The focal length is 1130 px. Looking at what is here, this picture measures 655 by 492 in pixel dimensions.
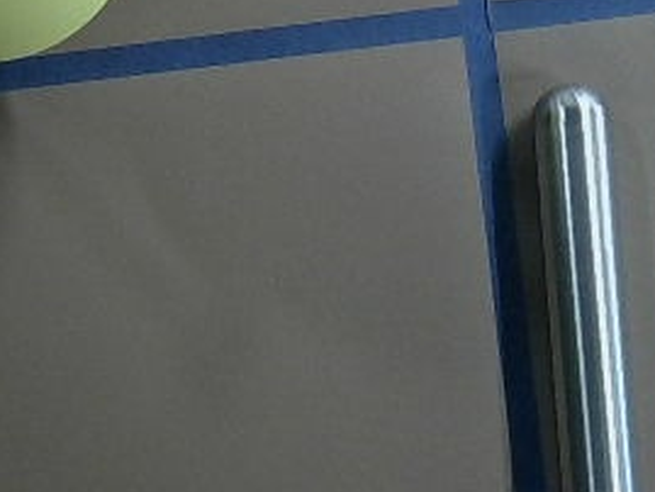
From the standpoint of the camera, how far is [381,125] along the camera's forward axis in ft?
1.157

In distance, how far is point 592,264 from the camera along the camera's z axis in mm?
338

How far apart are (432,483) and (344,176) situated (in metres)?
0.101

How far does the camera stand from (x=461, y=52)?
1.148 ft

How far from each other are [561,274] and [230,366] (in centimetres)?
10.7

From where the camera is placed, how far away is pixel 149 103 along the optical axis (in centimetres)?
35.6

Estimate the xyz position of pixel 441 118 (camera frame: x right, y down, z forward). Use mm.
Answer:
(36, -40, 352)

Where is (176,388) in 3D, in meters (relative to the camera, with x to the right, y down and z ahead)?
(-0.047, 0.045, 0.361)

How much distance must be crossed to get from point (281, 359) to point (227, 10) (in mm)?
110

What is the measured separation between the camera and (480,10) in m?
0.350

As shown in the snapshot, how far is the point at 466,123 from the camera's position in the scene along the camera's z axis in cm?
35.1

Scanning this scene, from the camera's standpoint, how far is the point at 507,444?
0.357 metres

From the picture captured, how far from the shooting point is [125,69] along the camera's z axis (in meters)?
0.356

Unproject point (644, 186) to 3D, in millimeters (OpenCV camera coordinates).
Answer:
(99, -19, 350)

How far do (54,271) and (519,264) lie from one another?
146mm

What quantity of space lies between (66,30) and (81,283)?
0.111 m

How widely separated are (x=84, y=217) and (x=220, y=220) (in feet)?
0.140

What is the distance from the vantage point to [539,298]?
1.160 feet
